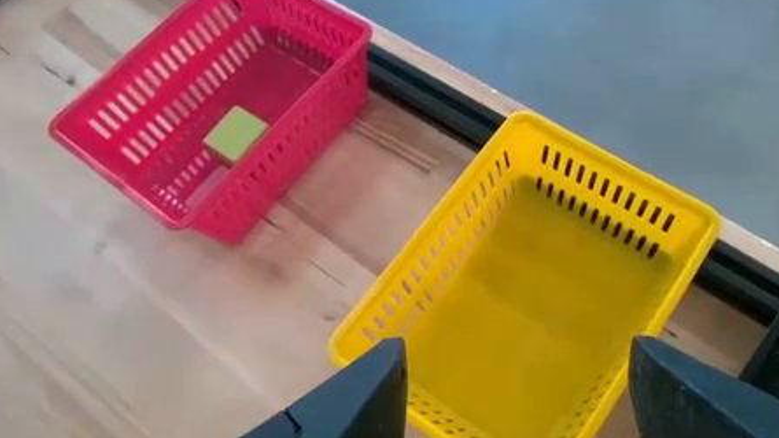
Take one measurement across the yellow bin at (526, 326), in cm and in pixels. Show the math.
Actual size ≈ 15.5 cm
Opposite edges: (430, 436), (614, 156)
Apparent size = sqrt((614 - 430)^2 + (436 - 156)^2) = 335 px
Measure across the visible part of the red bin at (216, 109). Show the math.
Actual size ≈ 11.9 cm
Opposite edges: (156, 29), (305, 169)
Apparent size = sqrt((305 - 156)^2 + (169 - 29)^2) = 204 px
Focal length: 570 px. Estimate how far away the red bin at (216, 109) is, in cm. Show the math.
Distance from the camera = focal length * actual size / apparent size = 570 * 11.9 / 204 = 33.2 cm
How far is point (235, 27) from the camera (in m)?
0.363
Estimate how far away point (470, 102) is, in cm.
33.9
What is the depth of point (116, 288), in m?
0.324
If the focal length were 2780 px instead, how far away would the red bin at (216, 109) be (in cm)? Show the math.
Distance from the camera = focal length * actual size / apparent size = 2780 * 11.9 / 204 = 162.2 cm
